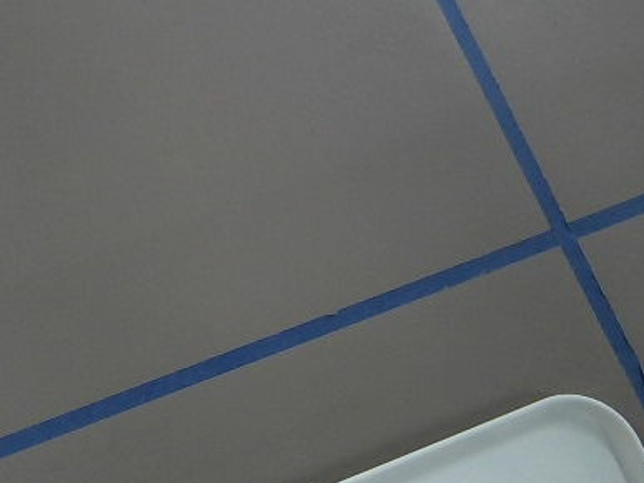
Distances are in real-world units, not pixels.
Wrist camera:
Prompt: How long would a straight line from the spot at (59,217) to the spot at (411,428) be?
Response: 8.6 in.

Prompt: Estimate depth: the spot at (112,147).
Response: 16.9 in.

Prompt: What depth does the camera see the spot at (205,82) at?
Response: 17.5 in.

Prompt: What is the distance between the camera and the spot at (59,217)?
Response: 16.3 in.

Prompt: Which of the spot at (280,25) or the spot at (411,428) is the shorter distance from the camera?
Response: The spot at (411,428).

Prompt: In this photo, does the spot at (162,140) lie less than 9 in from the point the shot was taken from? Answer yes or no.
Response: No.

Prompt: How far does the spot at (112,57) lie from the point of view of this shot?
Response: 17.5 in.

